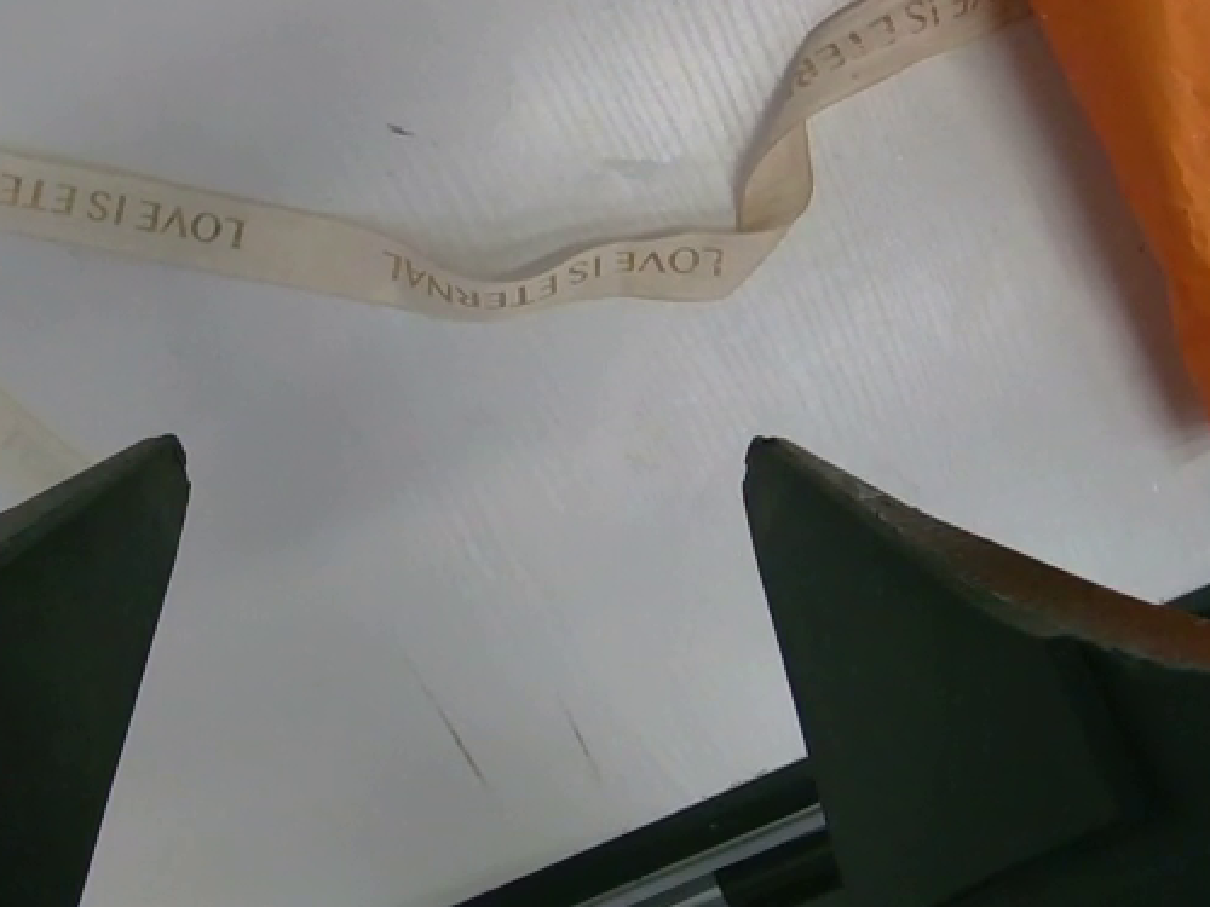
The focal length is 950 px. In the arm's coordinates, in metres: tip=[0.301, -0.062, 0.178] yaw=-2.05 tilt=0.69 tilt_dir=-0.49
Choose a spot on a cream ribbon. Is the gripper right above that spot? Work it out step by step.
Cream ribbon: pixel (27, 194)
Spot straight below the gripper: (464, 302)
Offset right in the image ~ -0.139 m
Offset up in the image ~ 0.036 m
Image right, in the arm's axes = (cos(yaw), sin(yaw)) = (cos(-2.05), sin(-2.05)) = (-0.461, -0.887)
Image up, in the arm's axes = (-sin(yaw), cos(yaw)) = (0.887, -0.461)
Move = offset right * image right + offset up * image up = -0.139 * (-0.461, -0.887) + 0.036 * (0.887, -0.461) = (0.096, 0.107) m
Target = tip + move = (0.301, -0.062) + (0.096, 0.107) = (0.397, 0.045) m
Distance to move = sqrt(0.096**2 + 0.107**2) = 0.144 m
Lined up (within 0.02 m)? 0.144 >= 0.02, so no
